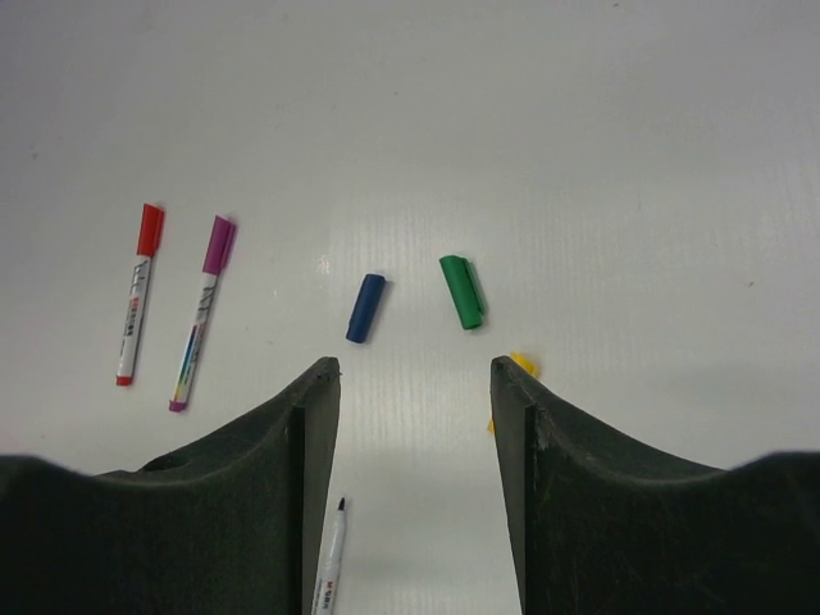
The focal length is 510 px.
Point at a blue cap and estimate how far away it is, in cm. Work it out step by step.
Position in the image: (374, 282)
Edge pixels: (354, 340), (377, 274)
Size in pixels = sqrt((377 - 354)^2 + (340 - 274)^2) = 70 px
Actual size ≈ 4.1 cm
Distance from the camera = focal length * actual size / size in pixels = 510 * 4.1 / 70 = 29.9 cm
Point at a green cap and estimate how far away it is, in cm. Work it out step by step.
Position in the image: (459, 274)
Edge pixels: (452, 255), (476, 327)
Size in pixels = sqrt((476 - 452)^2 + (327 - 255)^2) = 76 px
Actual size ≈ 4.1 cm
Distance from the camera = focal length * actual size / size in pixels = 510 * 4.1 / 76 = 27.5 cm
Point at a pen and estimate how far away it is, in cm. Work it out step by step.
Position in the image: (223, 231)
Edge pixels: (177, 411), (226, 219)
Size in pixels = sqrt((226 - 177)^2 + (411 - 219)^2) = 198 px
Actual size ≈ 13.8 cm
Distance from the camera = focal length * actual size / size in pixels = 510 * 13.8 / 198 = 35.5 cm
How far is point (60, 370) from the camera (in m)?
0.420
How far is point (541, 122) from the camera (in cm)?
27.5
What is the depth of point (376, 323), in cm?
29.9
